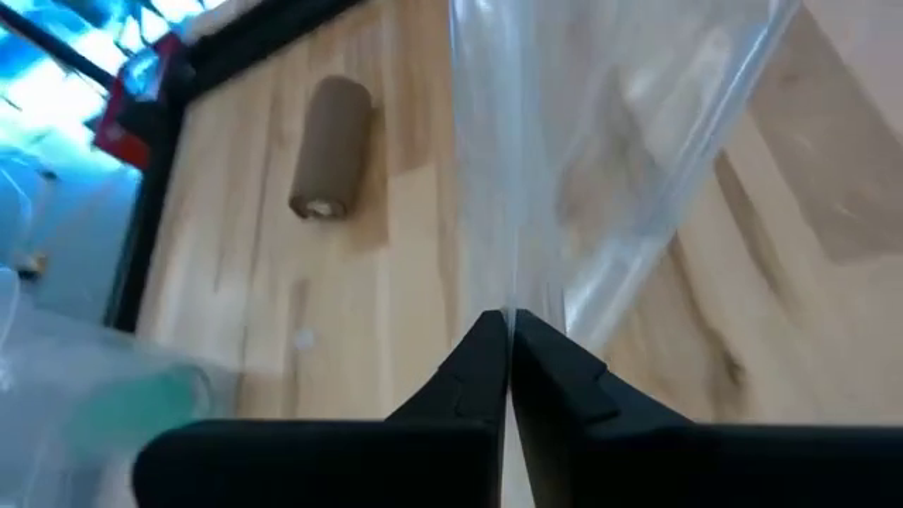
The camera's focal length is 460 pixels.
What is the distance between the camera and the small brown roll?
It's roughly 332 mm from the lens.

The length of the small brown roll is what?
Estimated 110 mm.

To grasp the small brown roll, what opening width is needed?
My estimate is 45 mm.

